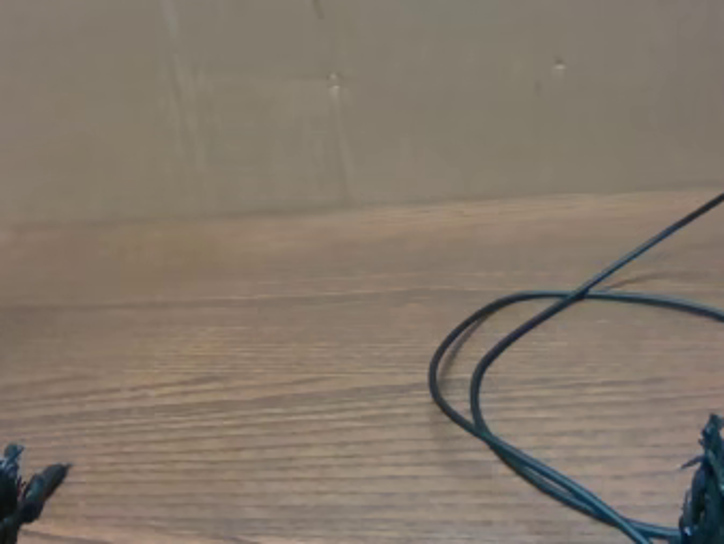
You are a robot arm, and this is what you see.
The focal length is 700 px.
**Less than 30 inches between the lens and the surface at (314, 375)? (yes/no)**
yes

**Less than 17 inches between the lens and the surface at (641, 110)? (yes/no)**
no

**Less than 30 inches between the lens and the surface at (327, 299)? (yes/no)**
yes

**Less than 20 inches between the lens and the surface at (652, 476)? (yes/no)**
yes

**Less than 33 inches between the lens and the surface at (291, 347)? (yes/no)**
yes

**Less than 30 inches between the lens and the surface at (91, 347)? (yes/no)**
yes

